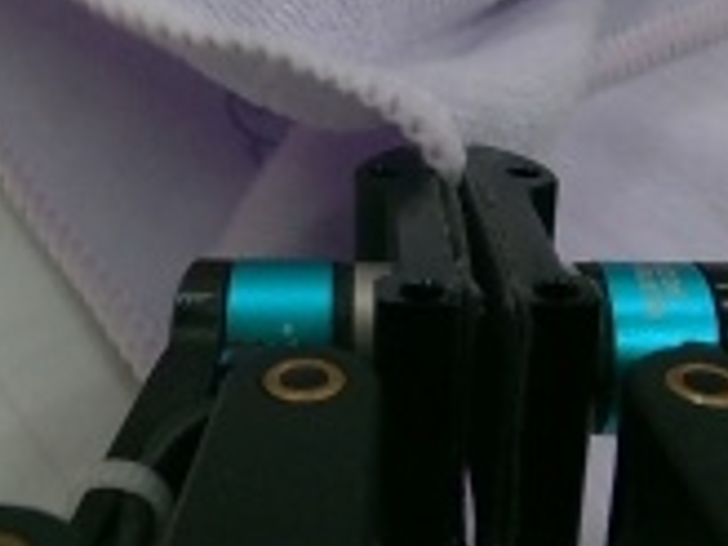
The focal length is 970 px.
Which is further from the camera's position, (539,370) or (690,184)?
(690,184)

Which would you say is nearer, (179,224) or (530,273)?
(530,273)

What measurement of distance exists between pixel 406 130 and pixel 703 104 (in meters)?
0.09

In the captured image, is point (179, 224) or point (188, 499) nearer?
point (188, 499)

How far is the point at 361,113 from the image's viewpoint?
106 mm

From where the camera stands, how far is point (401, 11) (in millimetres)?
140

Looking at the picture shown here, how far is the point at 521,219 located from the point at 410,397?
0.02 metres

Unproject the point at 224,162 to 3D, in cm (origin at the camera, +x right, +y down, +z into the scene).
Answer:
(-1.9, -1.5, 13.2)

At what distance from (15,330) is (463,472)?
2.59 inches

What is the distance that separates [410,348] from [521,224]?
0.059 ft

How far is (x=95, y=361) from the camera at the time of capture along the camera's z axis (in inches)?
4.87

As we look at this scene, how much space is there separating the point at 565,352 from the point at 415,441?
0.01 m

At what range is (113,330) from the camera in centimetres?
12.5

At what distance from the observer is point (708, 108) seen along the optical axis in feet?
0.55

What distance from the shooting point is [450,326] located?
0.261 feet

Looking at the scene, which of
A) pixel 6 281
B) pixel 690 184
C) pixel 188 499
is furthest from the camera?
pixel 690 184

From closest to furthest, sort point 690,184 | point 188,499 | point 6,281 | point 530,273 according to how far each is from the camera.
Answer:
point 188,499 → point 530,273 → point 6,281 → point 690,184

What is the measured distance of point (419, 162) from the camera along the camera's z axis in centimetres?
10.5

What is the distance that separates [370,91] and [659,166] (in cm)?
7.2

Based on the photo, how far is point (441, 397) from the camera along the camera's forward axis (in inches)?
3.20

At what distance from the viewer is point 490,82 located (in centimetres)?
13.0

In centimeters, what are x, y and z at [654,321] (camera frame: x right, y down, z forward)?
(2.5, 0.4, 8.3)

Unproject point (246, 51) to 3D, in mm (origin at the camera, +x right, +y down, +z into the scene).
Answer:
(-13, -25, 107)
